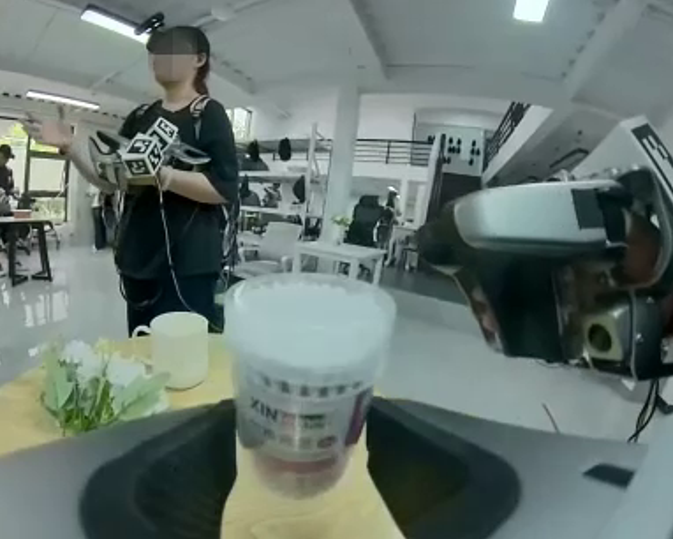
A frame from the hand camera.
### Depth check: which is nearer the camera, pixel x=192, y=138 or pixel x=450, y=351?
The nearer one is pixel x=192, y=138.

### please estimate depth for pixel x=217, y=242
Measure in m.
Estimated at 0.74 m.

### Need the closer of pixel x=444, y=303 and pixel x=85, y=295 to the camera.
Pixel x=85, y=295 sits closer.

